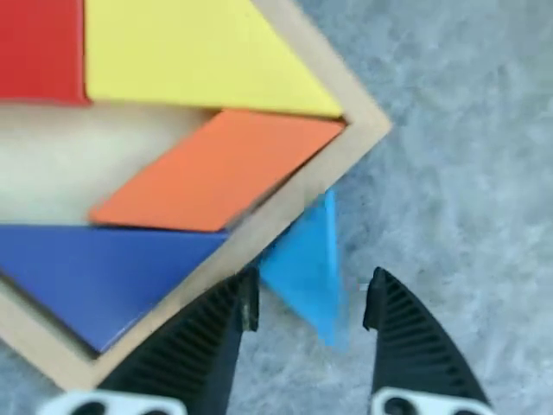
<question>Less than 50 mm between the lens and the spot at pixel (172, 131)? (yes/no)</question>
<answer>No.</answer>
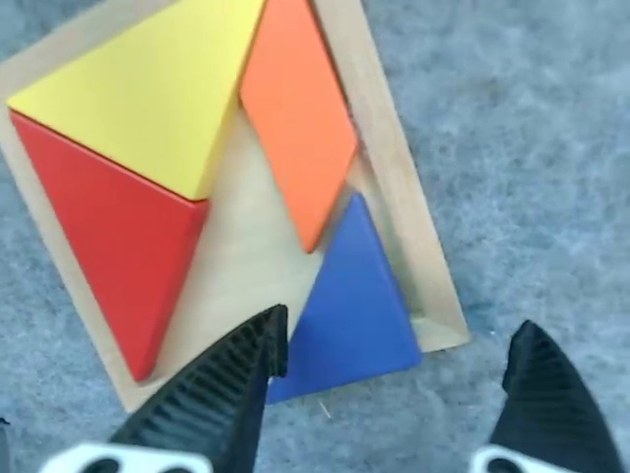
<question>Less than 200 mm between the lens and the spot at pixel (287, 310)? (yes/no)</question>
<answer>Yes.</answer>
